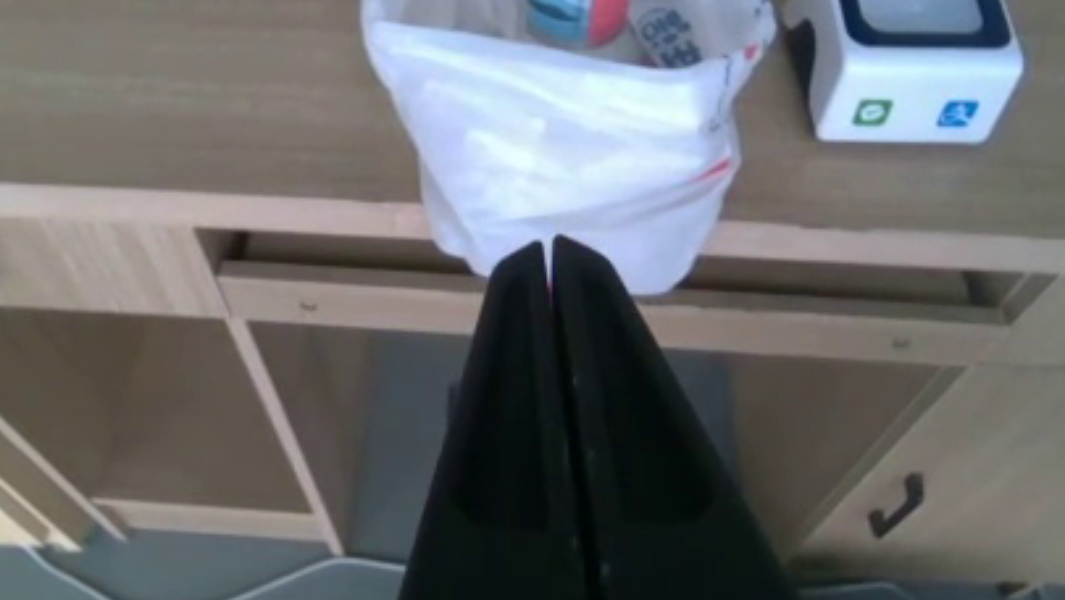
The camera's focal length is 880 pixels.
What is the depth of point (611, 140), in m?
0.372
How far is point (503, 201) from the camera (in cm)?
38.6
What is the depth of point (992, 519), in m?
0.799
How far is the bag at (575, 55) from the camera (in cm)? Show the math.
Actual span ≈ 17.4 cm
Endpoints: (365, 40), (751, 69)
Span in the image = √((751 − 365)² + (69 − 40)²) = 387 px
Depth = focal length × actual span / span in the image = 880 × 17.4 / 387 = 39.6 cm
